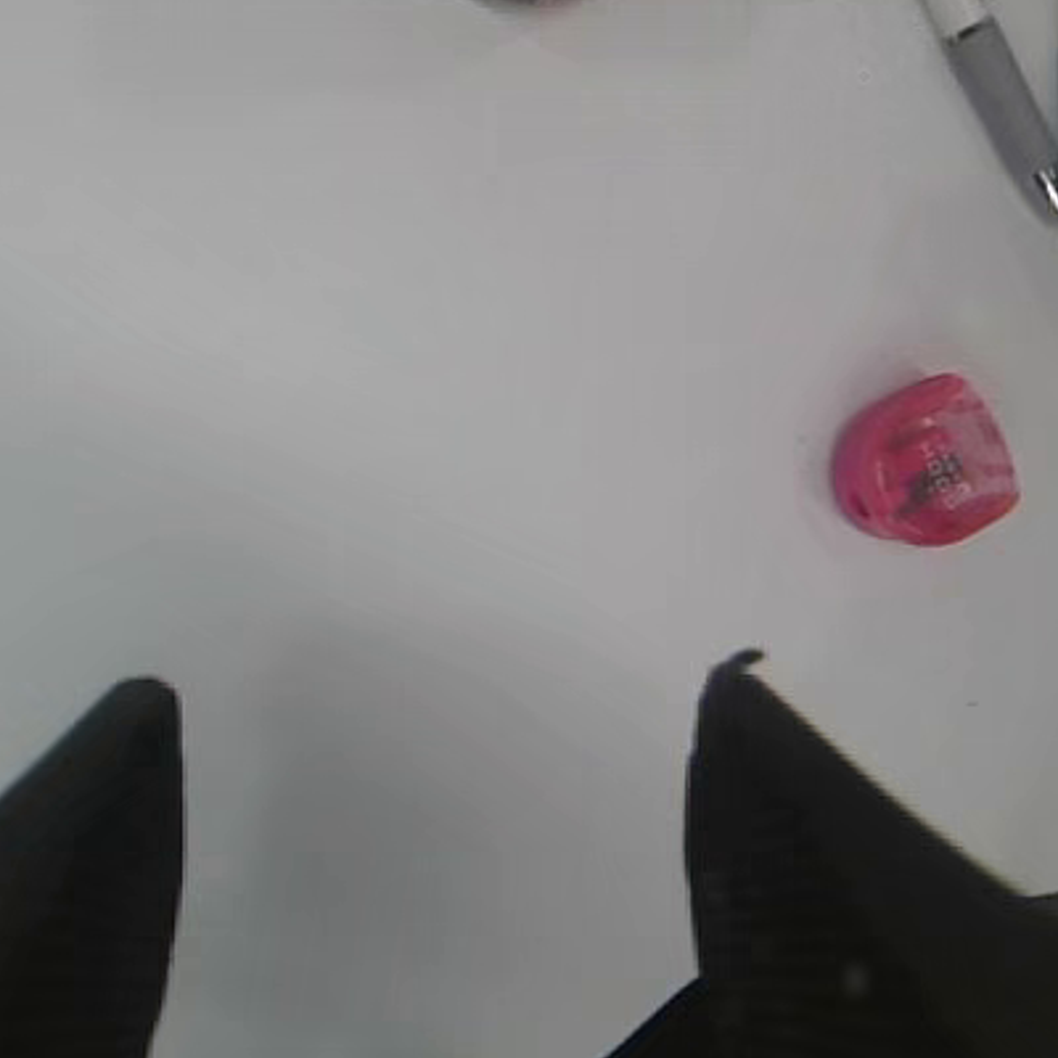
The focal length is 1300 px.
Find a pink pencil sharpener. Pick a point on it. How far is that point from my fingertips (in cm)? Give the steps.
Where the fingertips would meet: at (439, 769), depth ≈ 12.0 cm
Pink pencil sharpener: at (921, 472), depth ≈ 31.6 cm
Ahead = object depth − fingertip depth = 31.6 − 12.0 = 19.6 cm
Right of the fingertips ≈ 12.0 cm
Down from the fingertips ≈ -2.1 cm
Straight-line distance = √(ahead² + right² + down²) = √(19.6² + 12.0² + (-2.1)²) = 23.1 cm
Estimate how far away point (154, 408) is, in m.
0.299
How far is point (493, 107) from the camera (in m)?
0.310
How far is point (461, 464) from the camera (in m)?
0.312
